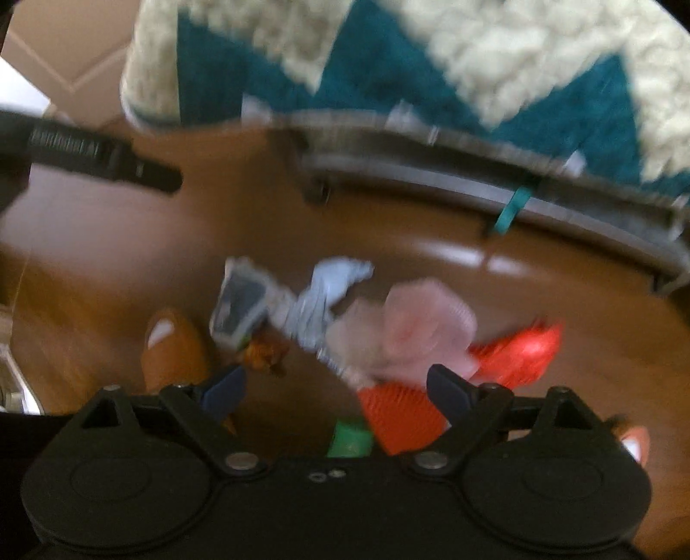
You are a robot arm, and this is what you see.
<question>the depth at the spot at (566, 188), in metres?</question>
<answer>0.272 m</answer>
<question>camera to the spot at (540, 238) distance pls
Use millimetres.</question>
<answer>376 mm</answer>
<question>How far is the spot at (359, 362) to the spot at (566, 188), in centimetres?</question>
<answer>31.1 cm</answer>
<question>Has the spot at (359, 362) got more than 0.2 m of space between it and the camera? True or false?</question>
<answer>true</answer>
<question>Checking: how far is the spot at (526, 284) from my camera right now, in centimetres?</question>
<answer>36.8 cm</answer>
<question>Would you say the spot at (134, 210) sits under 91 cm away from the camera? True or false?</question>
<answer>true</answer>
